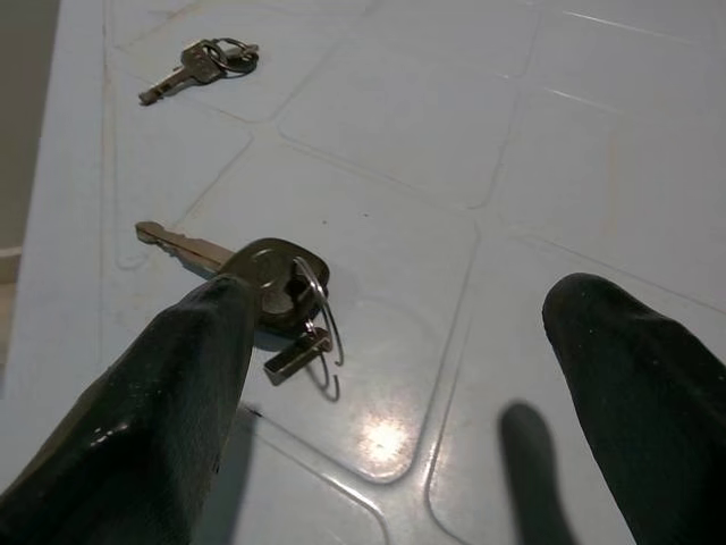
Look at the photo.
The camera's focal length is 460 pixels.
Point (303, 174) appears at a camera distance of 18.8 centimetres.
Relative to point (411, 460), point (419, 30) is further back by 16.1 centimetres.
Taking depth into account, point (419, 30) and point (303, 174) are 15.1 centimetres apart.
The depth at point (458, 232) is 17.1 centimetres.
The 3D distance between point (436, 80) and point (340, 510) comes to 20.9 centimetres.
Between point (340, 510) and point (413, 102), the one that comes first in depth is point (340, 510).
By my estimate, point (436, 80) is 24.1 centimetres from the camera.
The estimated distance from point (458, 232) to point (413, 102) is 8.8 centimetres.
